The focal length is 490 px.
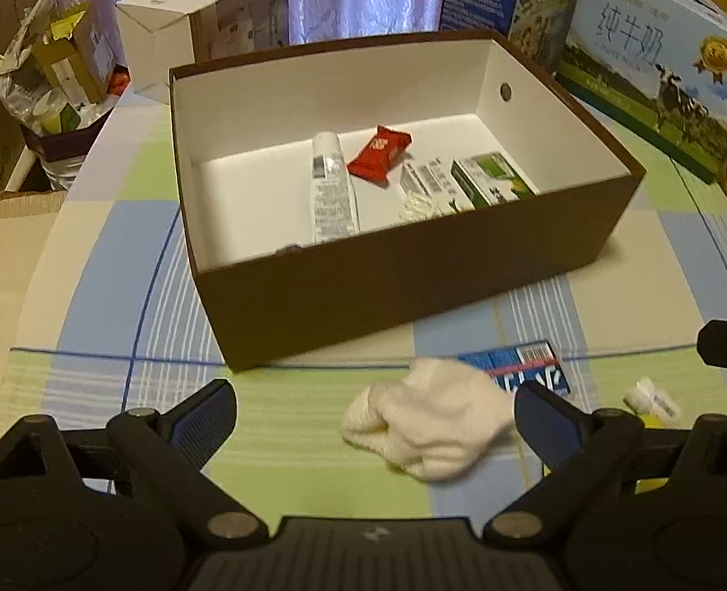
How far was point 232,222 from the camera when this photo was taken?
1.403ft

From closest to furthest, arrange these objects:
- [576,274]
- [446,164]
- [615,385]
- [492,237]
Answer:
[492,237]
[615,385]
[576,274]
[446,164]

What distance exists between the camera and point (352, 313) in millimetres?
333

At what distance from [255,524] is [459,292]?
31.7 centimetres

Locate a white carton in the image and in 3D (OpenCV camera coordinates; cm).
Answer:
(208, 13), at (-16.8, -29.7, 43.4)

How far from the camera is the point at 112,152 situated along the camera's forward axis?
1.571 feet

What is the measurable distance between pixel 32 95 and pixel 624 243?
1.131 meters

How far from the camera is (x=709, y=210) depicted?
482 millimetres

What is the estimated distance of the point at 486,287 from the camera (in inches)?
14.79

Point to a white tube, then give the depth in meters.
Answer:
(332, 188), 0.436 meters

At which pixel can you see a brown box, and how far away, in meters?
(429, 286), 0.340 meters

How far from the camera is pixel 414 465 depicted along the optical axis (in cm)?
29.6

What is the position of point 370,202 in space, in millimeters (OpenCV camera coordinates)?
(6, -87, 451)

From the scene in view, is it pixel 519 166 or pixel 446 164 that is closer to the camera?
pixel 446 164

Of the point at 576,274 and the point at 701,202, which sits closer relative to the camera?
the point at 576,274

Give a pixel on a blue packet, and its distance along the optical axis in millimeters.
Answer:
(520, 367), 328 millimeters

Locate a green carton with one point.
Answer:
[492, 180]

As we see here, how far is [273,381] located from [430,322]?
130 millimetres

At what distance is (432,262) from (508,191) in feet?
0.524

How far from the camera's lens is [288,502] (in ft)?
0.965

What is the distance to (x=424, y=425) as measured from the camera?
269mm

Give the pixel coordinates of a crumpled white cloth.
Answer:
[429,429]

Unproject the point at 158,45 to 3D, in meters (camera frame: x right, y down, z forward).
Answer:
(-0.237, -0.280, 0.463)
